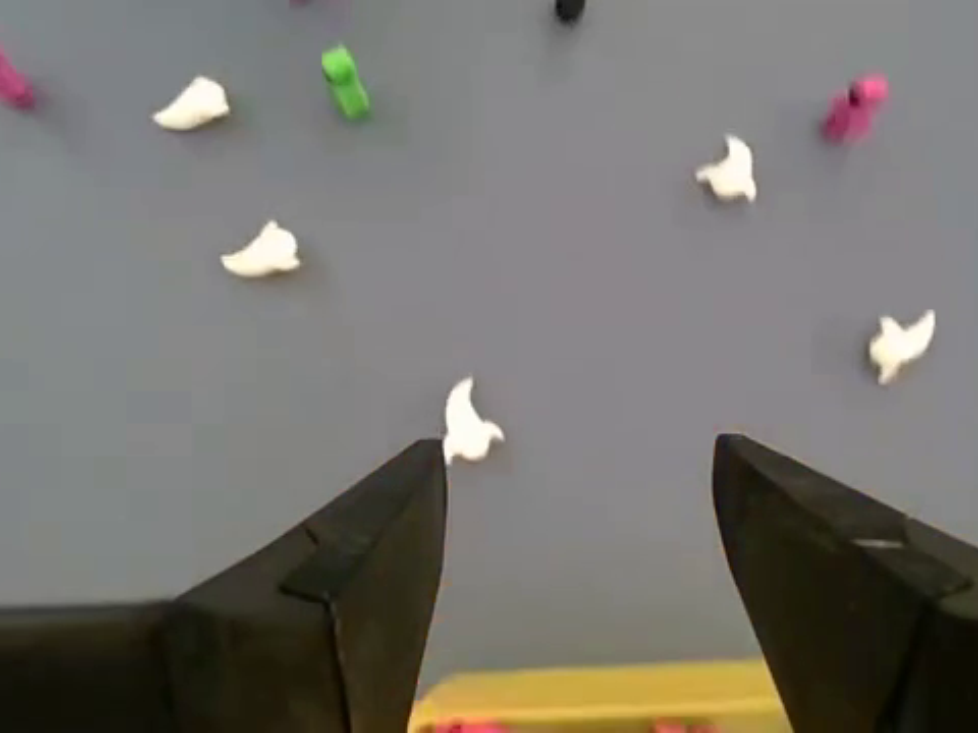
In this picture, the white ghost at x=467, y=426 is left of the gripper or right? left
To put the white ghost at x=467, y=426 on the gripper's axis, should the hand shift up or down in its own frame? down
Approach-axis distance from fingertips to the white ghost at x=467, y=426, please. about 139 mm
